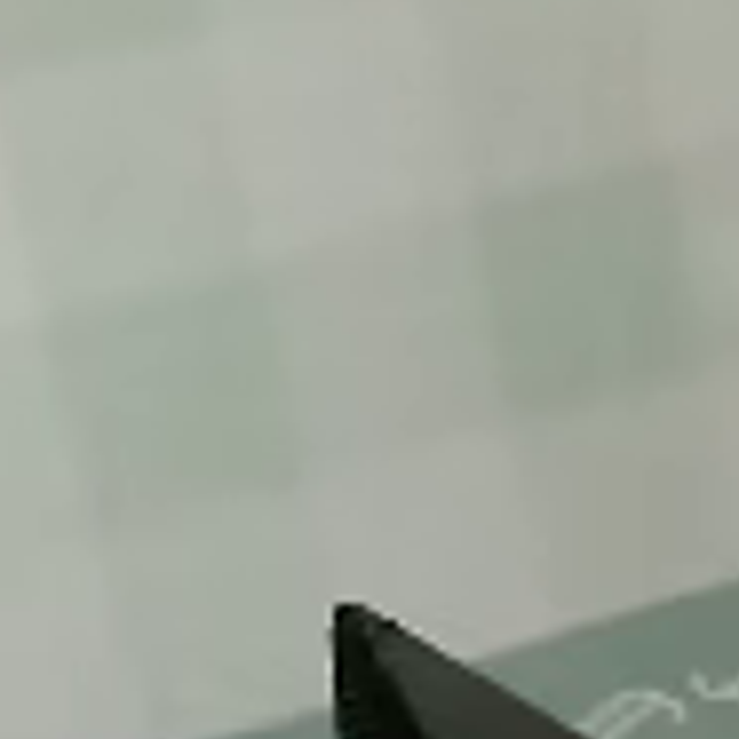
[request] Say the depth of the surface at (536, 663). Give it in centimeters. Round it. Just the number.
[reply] 36
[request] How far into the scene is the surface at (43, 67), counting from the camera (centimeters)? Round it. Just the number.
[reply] 32
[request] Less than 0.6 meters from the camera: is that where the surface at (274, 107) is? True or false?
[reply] true
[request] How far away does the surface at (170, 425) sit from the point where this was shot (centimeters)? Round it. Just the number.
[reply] 33
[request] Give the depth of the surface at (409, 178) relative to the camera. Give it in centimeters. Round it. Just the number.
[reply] 34
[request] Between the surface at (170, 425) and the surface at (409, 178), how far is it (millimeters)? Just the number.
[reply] 61
